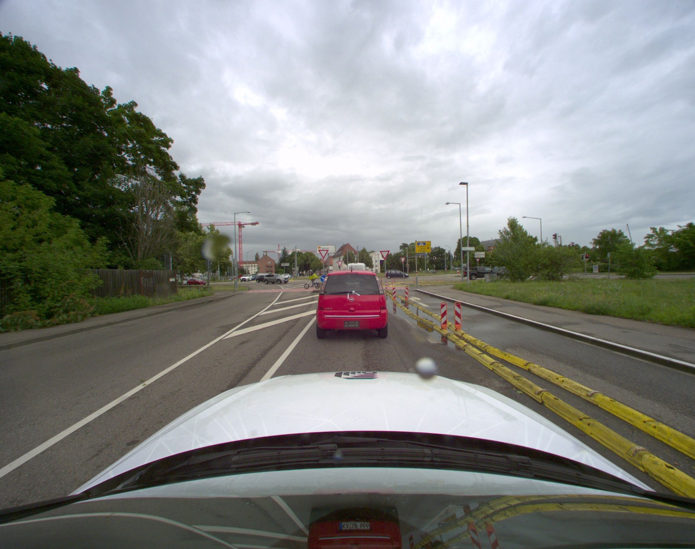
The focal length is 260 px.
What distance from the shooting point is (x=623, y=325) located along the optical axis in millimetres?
6332

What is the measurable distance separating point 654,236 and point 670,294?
54128 mm

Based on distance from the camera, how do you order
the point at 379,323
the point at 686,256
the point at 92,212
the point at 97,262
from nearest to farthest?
the point at 379,323 < the point at 97,262 < the point at 92,212 < the point at 686,256

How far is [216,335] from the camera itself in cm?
682

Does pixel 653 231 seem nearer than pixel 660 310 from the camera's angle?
No

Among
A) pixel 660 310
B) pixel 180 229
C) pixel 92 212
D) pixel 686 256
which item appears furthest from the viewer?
pixel 686 256

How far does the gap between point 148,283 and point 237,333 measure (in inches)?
484

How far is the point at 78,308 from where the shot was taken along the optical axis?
32.1ft

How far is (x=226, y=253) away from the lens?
118 ft

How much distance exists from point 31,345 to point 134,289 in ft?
27.7

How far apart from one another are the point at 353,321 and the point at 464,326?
135 inches

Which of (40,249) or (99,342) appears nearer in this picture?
(99,342)

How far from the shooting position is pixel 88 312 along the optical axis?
382 inches

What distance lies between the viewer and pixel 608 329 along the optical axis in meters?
5.97

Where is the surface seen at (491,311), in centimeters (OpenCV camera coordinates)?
(505, 139, 941)

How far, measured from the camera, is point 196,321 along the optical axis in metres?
9.28

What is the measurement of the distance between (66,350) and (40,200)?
995cm

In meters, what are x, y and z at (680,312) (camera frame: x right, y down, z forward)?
(7.79, 0.94, 6.16)

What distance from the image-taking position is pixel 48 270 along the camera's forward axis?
32.2 ft

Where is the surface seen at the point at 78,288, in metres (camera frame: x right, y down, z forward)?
(-10.36, 0.57, 9.85)

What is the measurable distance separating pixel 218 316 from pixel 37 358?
5091 millimetres

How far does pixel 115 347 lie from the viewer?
607cm

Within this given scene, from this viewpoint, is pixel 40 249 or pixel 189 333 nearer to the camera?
pixel 189 333
